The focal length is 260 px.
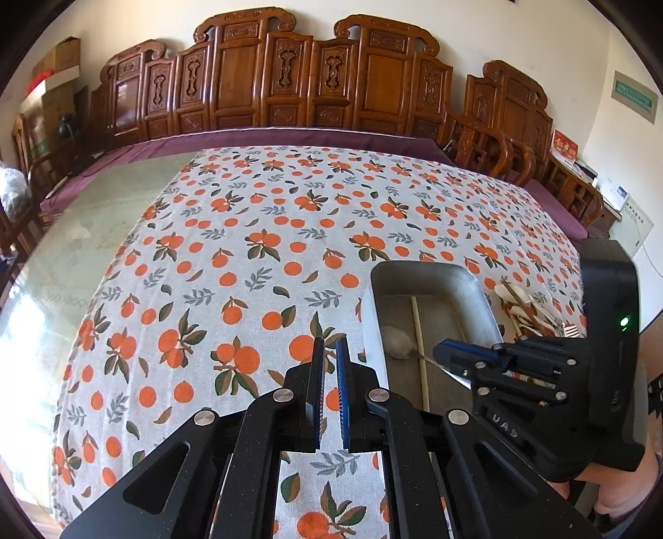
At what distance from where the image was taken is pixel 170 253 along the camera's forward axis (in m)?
0.294

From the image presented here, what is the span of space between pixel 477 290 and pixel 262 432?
0.810 ft

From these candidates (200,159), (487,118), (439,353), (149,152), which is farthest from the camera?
(487,118)

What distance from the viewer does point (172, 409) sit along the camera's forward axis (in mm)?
175

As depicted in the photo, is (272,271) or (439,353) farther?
(272,271)

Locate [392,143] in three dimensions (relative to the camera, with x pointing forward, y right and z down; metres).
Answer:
(0.966, 0.264, -0.600)

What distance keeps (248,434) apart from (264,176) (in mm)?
466

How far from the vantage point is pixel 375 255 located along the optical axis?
0.325m

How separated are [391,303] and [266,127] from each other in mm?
1156

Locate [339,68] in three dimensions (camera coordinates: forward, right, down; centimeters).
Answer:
(88.2, 3.7, -99.9)

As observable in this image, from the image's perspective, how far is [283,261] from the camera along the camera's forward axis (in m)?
0.303

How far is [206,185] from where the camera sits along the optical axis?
0.414 m

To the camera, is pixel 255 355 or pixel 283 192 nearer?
pixel 255 355

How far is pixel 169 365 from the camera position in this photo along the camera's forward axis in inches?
7.91

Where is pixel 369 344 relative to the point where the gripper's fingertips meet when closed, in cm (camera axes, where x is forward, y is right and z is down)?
(9.0, 3.4, 2.1)

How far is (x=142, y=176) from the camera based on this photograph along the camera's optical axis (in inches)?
17.60

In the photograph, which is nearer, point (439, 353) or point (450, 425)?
point (450, 425)

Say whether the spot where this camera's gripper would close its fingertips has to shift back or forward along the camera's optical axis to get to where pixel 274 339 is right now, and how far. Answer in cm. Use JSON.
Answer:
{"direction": "forward", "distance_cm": 10.6}

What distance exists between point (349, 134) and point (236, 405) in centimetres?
111.0

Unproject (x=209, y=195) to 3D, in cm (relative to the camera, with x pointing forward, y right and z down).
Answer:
(39.1, -21.4, -15.1)

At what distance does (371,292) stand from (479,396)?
122 millimetres

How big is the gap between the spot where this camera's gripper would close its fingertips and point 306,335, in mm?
116

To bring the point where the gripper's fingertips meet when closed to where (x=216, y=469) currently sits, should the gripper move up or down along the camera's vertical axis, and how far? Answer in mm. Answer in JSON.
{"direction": "down", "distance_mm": 18}

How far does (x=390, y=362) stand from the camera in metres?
0.230

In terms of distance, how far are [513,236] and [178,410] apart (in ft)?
1.950

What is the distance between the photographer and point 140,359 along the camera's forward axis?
0.198 m

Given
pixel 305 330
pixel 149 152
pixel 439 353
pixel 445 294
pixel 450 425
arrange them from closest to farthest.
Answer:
1. pixel 450 425
2. pixel 439 353
3. pixel 305 330
4. pixel 445 294
5. pixel 149 152
